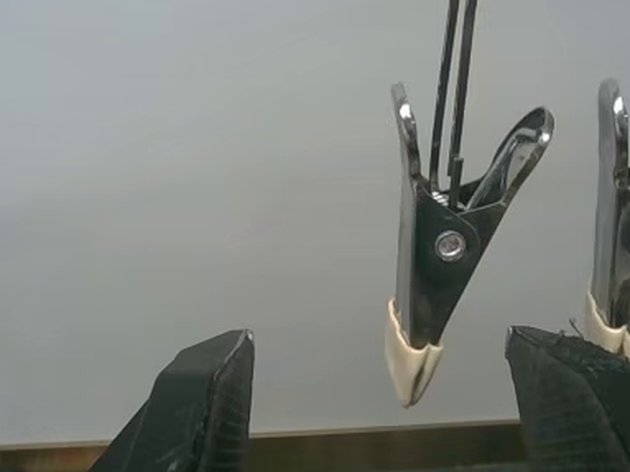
### In this photo, does the clip at <446, 278> lie less than 260mm from the point the shot was taken from?
Yep.

### i need the depth for the point at <530, 402>
95mm.

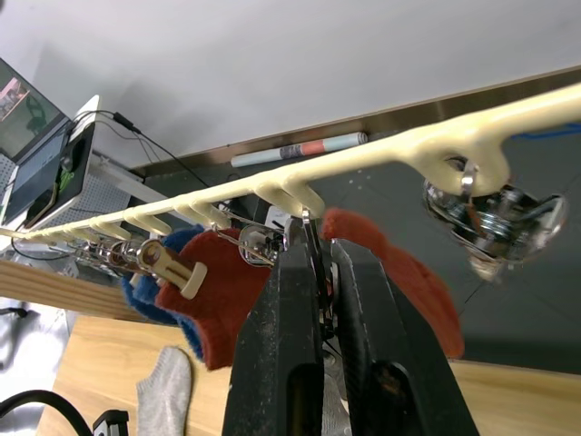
### In this photo, does the point at <167, 417> lie less than 300mm from the point the shot was taken from?
Nope.

### i need the depth for the point at <36, 272>
481mm.

